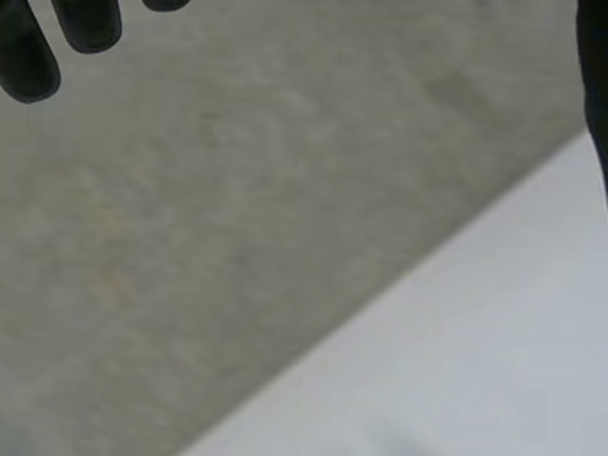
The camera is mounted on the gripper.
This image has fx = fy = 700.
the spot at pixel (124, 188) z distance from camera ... 56 cm
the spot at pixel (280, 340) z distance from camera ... 59 cm
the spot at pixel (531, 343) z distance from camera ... 38 cm
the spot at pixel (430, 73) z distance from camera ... 61 cm
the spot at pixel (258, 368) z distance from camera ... 59 cm
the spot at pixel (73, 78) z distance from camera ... 54 cm
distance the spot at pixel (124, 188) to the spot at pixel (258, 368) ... 19 cm
